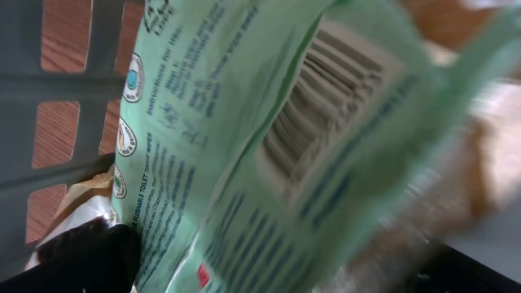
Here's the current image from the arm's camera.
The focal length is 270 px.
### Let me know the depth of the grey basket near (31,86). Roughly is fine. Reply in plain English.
The distance between the lens and the grey basket near (31,86) is 7 centimetres.

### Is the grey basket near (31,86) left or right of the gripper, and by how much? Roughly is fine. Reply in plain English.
The lateral offset of the grey basket near (31,86) from the gripper fingertips is 6 centimetres to the left.

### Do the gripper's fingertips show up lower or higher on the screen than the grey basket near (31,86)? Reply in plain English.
In the 2D image, the gripper's fingertips appear lower than the grey basket near (31,86).

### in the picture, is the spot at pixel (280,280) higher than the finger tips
No.

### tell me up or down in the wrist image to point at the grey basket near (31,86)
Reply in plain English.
Aiming the end effector at the grey basket near (31,86) requires, in the camera image, a move up.

